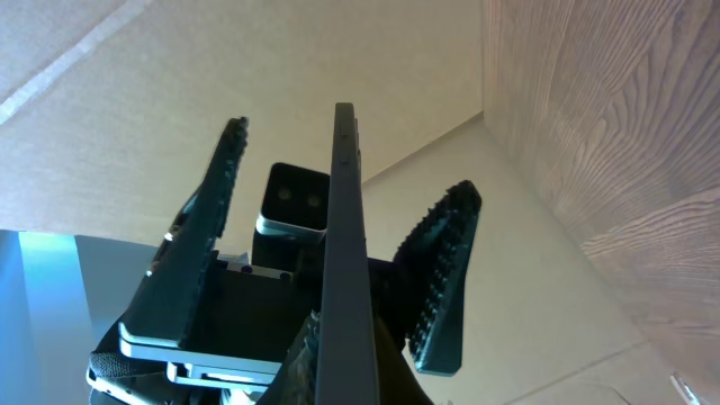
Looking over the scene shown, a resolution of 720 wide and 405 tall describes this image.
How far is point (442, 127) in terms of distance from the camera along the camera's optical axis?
35.40 inches

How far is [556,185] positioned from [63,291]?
9.675ft

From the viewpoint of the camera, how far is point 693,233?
0.397 metres

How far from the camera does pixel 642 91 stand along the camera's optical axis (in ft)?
1.135

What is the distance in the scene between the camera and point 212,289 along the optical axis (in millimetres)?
158

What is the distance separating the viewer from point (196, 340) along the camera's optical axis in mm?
133

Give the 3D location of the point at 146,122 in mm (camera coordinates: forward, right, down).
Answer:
(472, -273, -103)

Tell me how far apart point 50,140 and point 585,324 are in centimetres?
98.8

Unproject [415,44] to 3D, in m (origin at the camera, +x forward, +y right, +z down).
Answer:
(0.573, 0.093, -0.247)

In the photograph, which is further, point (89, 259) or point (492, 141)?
point (89, 259)

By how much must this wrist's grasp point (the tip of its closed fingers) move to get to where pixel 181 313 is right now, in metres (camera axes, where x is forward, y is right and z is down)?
(0.028, -0.059, 0.003)

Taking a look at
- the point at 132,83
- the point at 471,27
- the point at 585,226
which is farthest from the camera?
the point at 585,226

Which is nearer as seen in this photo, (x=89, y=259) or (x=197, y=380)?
(x=197, y=380)

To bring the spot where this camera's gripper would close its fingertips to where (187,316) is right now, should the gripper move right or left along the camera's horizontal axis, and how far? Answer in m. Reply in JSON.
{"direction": "left", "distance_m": 0.057}

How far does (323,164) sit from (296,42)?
1.115 feet

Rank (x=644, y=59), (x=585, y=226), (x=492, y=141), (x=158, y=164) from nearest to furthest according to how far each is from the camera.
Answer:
(x=644, y=59) < (x=158, y=164) < (x=585, y=226) < (x=492, y=141)

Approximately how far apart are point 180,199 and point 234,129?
60.1 cm

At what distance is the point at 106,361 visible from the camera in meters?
0.199

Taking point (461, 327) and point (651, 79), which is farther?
point (651, 79)

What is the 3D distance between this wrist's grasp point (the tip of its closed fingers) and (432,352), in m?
0.065

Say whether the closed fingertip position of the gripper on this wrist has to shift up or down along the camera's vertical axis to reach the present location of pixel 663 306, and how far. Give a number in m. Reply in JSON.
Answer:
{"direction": "down", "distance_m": 0.134}

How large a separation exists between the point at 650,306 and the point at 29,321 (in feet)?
9.624

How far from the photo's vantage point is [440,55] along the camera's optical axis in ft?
2.074

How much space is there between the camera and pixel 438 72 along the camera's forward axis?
67.5 cm

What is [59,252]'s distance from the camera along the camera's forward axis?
2.574 metres

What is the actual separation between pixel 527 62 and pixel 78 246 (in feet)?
10.617

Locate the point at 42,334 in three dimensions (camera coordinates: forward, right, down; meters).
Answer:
(2.142, -1.861, 0.790)
